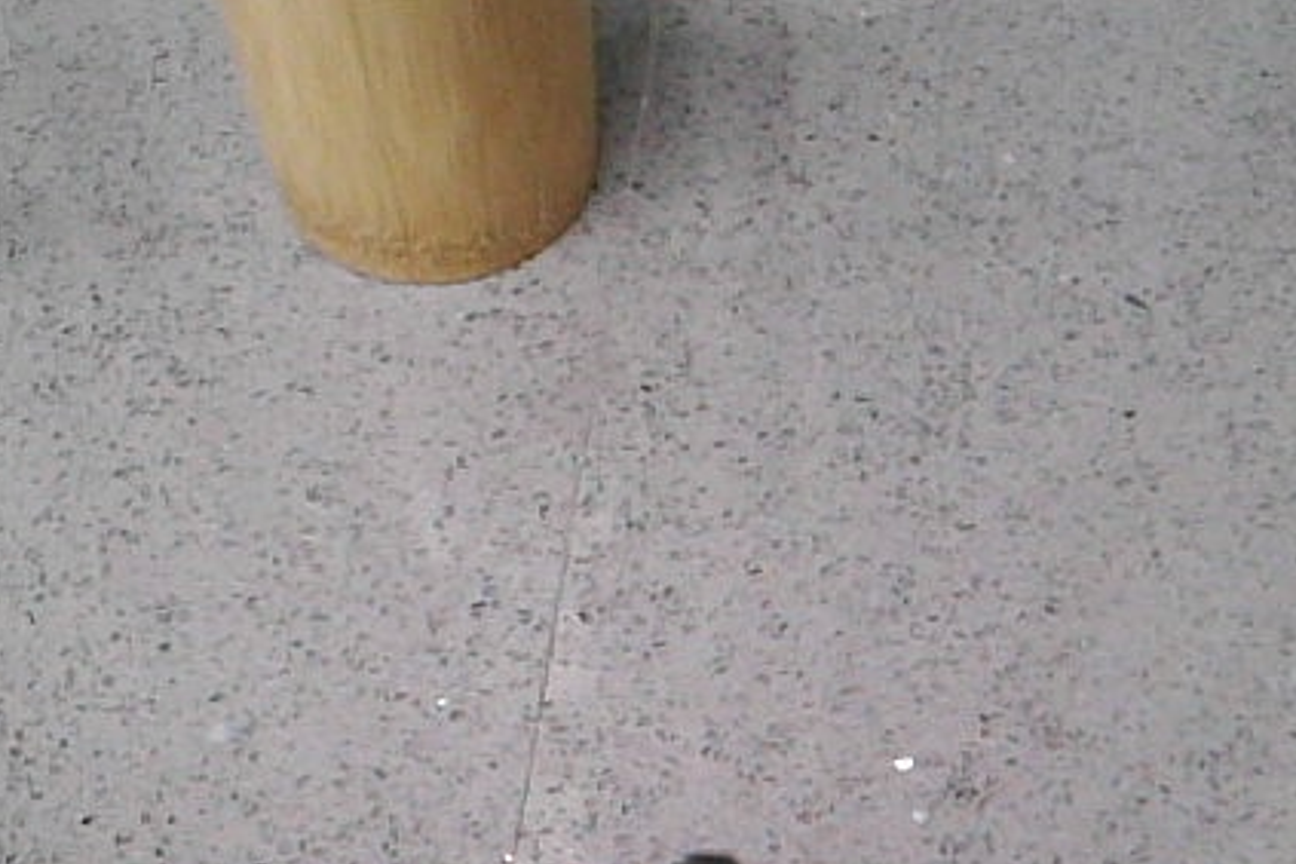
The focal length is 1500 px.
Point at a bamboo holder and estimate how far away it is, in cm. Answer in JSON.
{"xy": [399, 59], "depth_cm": 29.6}
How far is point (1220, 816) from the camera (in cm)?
28.7
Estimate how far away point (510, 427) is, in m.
0.333
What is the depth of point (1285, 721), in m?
0.297
